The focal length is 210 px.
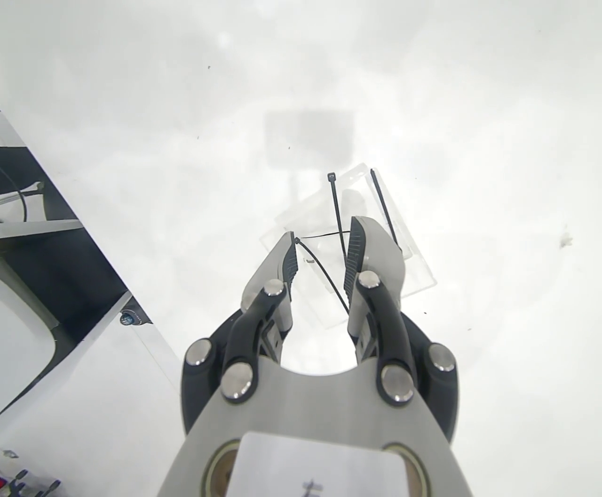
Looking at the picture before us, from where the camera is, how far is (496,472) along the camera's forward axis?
25.2 centimetres

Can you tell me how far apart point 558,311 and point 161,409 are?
2038mm

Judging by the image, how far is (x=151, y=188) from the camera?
0.626 feet

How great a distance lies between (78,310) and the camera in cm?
40.7

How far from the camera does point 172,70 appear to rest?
0.16 m

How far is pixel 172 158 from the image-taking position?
180 millimetres

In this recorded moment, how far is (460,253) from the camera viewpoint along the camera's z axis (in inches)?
6.92

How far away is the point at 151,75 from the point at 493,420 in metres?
0.46

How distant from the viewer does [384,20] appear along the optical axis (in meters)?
0.14

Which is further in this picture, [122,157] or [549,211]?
[122,157]

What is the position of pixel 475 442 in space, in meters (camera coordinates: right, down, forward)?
(0.180, 0.242, 0.240)

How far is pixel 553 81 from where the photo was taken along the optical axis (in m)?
0.13

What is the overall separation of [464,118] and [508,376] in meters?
0.24

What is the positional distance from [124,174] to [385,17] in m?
0.24

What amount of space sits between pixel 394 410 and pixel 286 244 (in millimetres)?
82

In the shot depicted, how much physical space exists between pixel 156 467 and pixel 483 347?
261.9 cm

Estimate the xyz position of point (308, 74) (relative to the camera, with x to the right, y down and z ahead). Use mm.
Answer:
(-8, -113, 150)

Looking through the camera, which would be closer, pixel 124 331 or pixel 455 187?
pixel 455 187

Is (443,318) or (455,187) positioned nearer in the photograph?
(455,187)

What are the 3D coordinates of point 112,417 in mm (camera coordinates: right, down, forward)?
(-1419, 1266, 1427)

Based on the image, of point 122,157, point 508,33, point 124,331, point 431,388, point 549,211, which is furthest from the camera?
point 124,331

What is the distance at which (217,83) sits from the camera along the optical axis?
158 mm

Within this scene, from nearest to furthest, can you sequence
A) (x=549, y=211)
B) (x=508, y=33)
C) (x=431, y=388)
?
(x=431, y=388) → (x=508, y=33) → (x=549, y=211)
